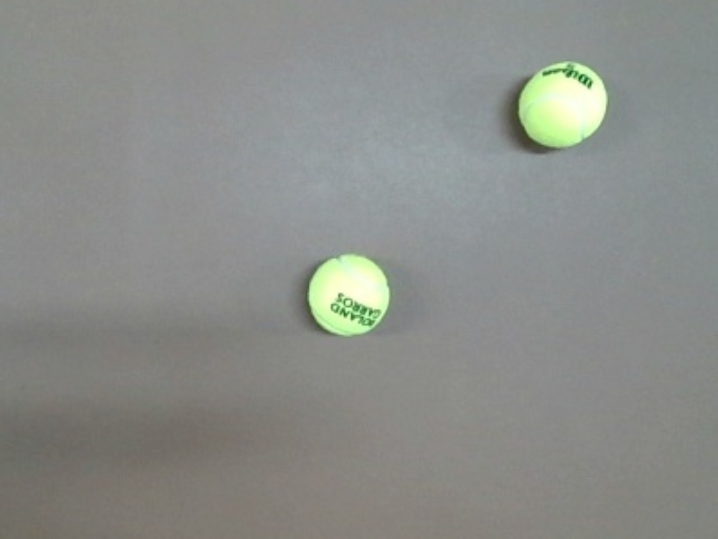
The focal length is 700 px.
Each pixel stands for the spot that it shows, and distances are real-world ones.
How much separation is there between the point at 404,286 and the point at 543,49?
23.7 centimetres

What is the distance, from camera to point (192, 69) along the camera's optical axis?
605 millimetres

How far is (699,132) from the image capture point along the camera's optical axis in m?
0.657

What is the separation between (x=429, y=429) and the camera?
0.648 meters

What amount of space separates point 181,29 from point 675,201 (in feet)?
1.510

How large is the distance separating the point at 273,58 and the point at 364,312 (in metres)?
0.232

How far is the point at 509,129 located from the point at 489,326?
0.175 metres

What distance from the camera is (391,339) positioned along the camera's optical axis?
0.639 m

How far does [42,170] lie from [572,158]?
1.530ft

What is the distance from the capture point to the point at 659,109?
2.138 feet

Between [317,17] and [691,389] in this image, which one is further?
[691,389]

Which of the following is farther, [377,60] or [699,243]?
[699,243]

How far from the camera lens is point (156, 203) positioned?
23.96 inches

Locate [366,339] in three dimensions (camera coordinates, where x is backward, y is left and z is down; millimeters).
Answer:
(-637, -5, 64)

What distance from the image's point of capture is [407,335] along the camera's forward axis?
64.1cm

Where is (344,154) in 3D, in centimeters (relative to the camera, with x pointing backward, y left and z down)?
(-62.4, 1.4, -9.9)

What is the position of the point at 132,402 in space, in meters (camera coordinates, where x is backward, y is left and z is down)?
(-0.617, 0.207, 0.122)

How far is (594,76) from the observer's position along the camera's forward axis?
0.602m

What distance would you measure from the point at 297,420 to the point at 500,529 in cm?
22.1

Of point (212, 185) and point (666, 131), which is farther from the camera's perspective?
point (666, 131)

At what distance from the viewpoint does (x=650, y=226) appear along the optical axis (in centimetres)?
65.8
